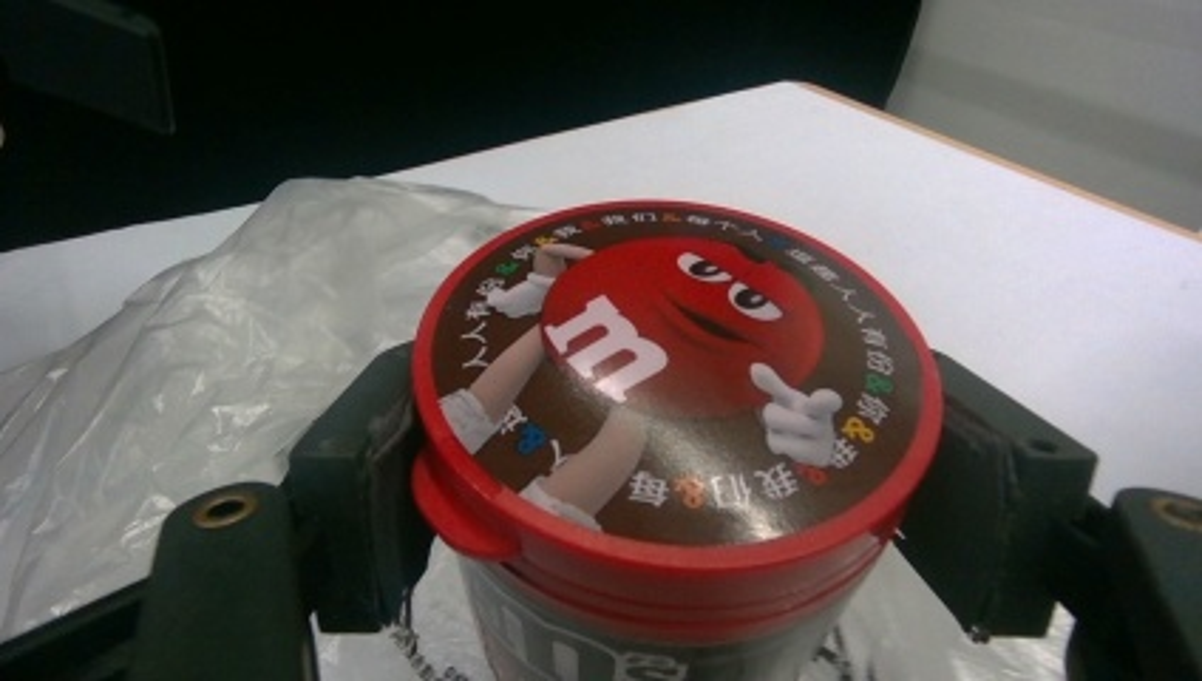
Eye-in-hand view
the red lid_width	52 mm.
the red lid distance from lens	61 mm.
